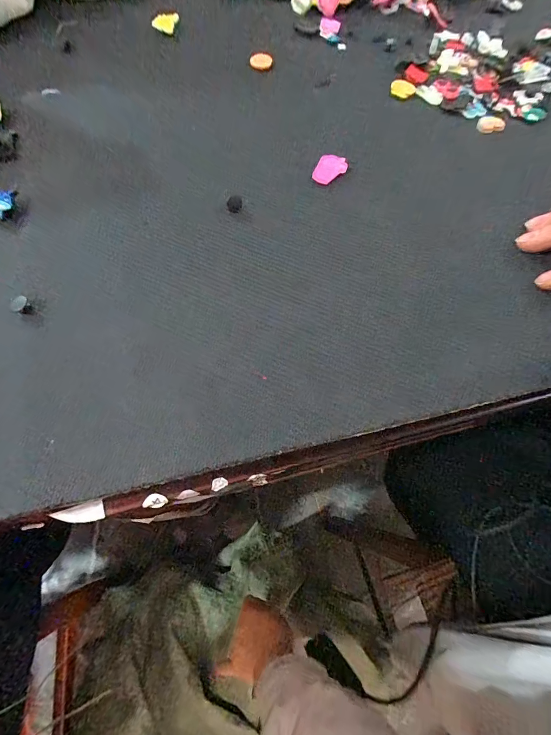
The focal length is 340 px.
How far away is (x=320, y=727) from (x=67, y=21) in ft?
2.324

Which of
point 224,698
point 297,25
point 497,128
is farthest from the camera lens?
point 224,698

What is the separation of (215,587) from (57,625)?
244mm

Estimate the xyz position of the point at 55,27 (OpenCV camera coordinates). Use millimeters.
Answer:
(-235, -362, 366)

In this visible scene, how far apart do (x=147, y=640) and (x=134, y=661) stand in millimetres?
30

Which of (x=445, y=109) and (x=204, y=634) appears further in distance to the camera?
(x=204, y=634)

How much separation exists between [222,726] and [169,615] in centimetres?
16.3

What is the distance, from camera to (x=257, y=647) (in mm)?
416

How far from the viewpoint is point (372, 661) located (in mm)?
499

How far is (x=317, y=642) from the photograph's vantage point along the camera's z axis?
0.378 meters

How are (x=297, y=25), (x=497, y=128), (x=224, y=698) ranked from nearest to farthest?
1. (x=497, y=128)
2. (x=297, y=25)
3. (x=224, y=698)

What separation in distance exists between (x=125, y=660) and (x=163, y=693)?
0.075 meters

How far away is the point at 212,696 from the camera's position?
1.675 ft

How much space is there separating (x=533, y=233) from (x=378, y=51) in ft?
0.894

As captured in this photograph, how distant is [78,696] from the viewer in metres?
0.498

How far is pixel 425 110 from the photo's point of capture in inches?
12.97

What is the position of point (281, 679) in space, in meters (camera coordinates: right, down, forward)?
(0.006, 0.298, 0.328)

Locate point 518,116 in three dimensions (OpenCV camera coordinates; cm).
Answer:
(22.7, -23.5, 32.2)

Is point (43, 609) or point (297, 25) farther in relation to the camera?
point (43, 609)

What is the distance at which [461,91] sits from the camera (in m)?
0.331

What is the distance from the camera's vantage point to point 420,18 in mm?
387

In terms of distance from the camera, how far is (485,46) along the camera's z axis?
1.205 ft
